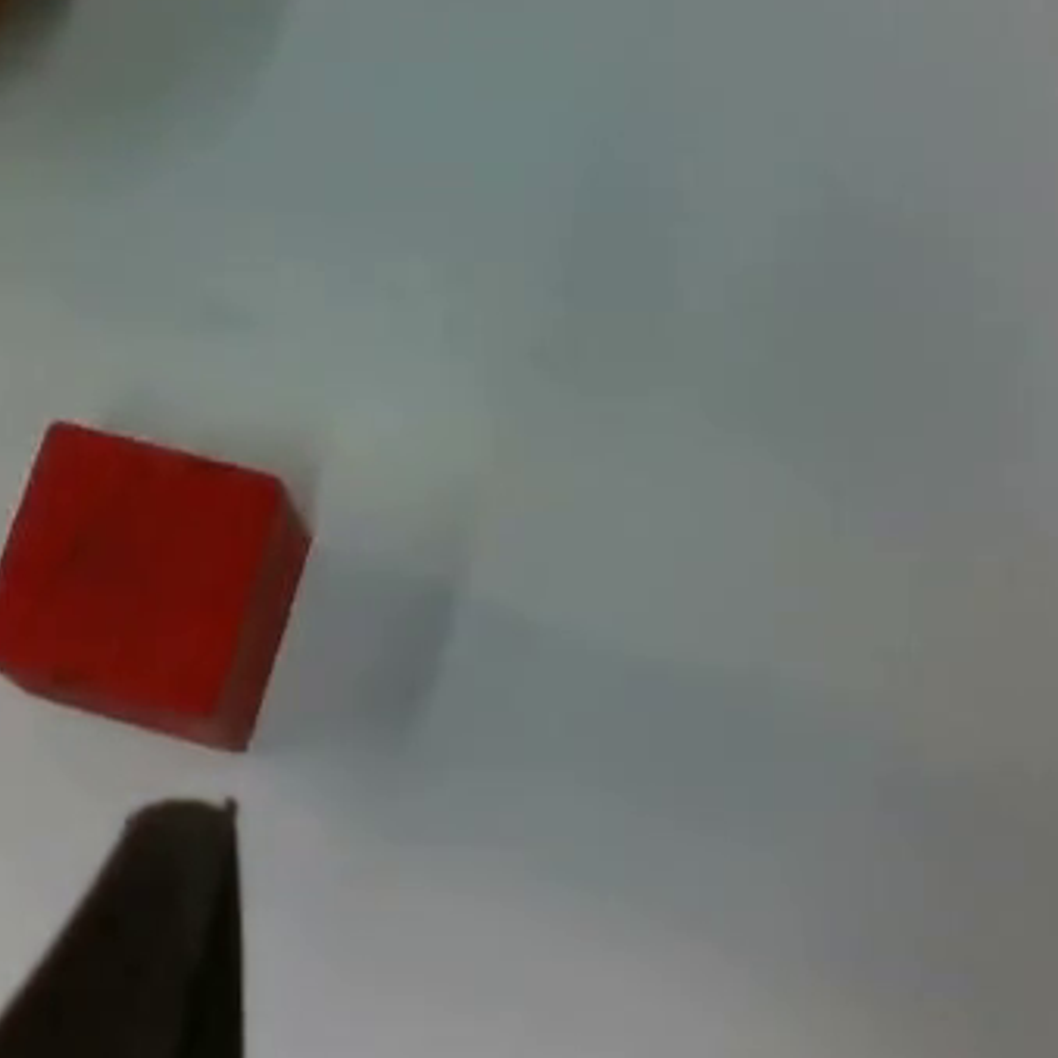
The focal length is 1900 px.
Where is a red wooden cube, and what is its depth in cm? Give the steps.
Location: (142, 597)
Edges: (104, 712), (184, 453)
Size in the image = sqrt((184 - 104)^2 + (712 - 453)^2) = 271 px
Actual size: about 5.2 cm
Distance = focal length * actual size / size in the image = 1900 * 5.2 / 271 = 36.5 cm
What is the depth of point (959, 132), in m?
0.418
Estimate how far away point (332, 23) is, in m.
0.447
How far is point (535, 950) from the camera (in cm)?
37.1
